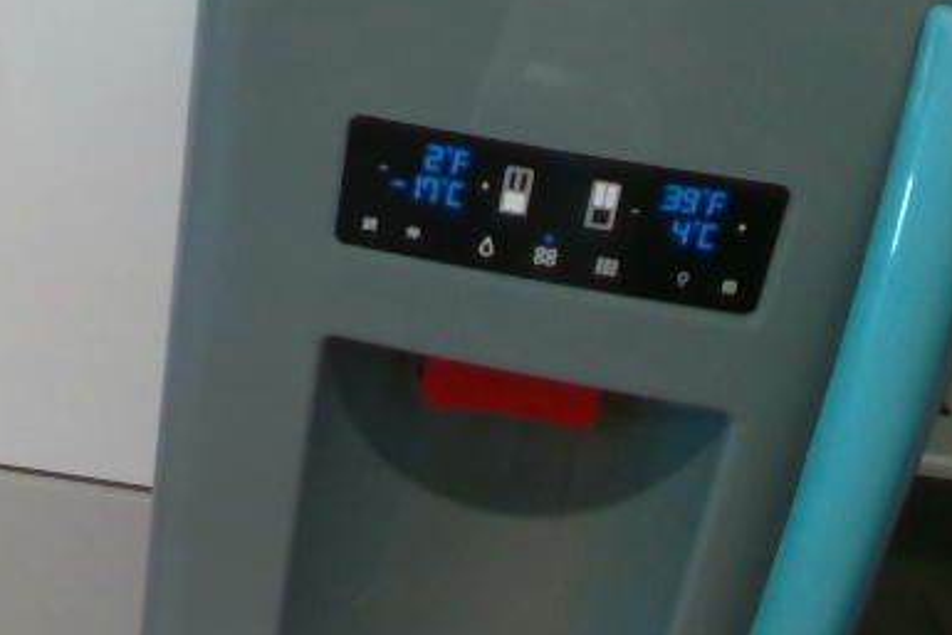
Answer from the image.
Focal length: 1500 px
### Estimate the physical length of the black display panel near [565, 211] from the picture.
Approx. 0.082 metres.

### Not the length, the width: how wide is the black display panel near [565, 211]?
Approx. 0.025 metres.

### Which one's nearer, the grey toy fridge near [587, 3] or the red lever near [505, 391]?
The grey toy fridge.

